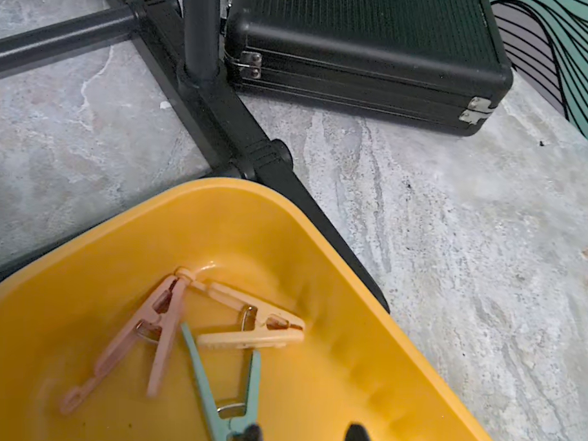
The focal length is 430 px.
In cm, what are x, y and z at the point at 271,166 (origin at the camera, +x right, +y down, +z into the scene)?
(-1.4, -3.1, 26.5)

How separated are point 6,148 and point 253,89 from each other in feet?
0.552

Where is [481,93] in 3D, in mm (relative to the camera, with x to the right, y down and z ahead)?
(137, -87, 309)

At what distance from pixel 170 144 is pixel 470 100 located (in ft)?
0.723

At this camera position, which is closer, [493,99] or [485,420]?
[485,420]

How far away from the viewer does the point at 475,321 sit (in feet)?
0.915

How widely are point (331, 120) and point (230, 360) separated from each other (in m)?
0.187

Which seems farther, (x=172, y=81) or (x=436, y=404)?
(x=172, y=81)

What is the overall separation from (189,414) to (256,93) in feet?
0.680

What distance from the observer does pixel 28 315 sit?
189mm

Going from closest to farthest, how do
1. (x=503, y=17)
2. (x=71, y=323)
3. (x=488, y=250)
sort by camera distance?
(x=71, y=323), (x=488, y=250), (x=503, y=17)

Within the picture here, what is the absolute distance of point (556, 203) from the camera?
33.5 centimetres

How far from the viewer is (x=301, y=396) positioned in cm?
23.7

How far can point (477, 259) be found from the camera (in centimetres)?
30.1

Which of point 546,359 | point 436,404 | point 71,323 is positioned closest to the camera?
point 436,404

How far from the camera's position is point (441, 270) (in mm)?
292

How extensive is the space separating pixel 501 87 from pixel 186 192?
0.235 meters

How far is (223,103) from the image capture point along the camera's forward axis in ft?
0.936

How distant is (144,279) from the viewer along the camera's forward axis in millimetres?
240

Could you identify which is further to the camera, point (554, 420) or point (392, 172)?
point (392, 172)

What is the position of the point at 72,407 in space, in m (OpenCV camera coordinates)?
(-0.105, 0.082, 0.213)

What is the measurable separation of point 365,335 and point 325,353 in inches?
1.55

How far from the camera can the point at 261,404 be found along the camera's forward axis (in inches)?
9.11
